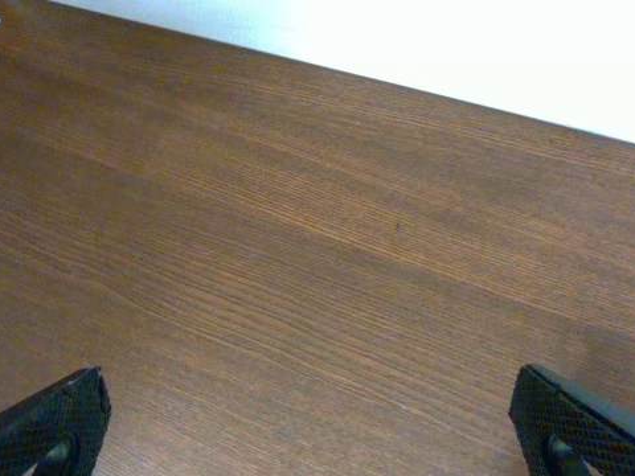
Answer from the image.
**What depth does the camera see the surface at (33, 148) at, in cm? Tell me briefly.**
The depth is 40.5 centimetres.

**What depth does the camera see the surface at (254, 433) at, in cm? Tell me briefly.**
The depth is 31.4 centimetres.

**What depth does the camera see the surface at (45, 171) at, in cm? Tell me briefly.**
The depth is 39.7 centimetres.

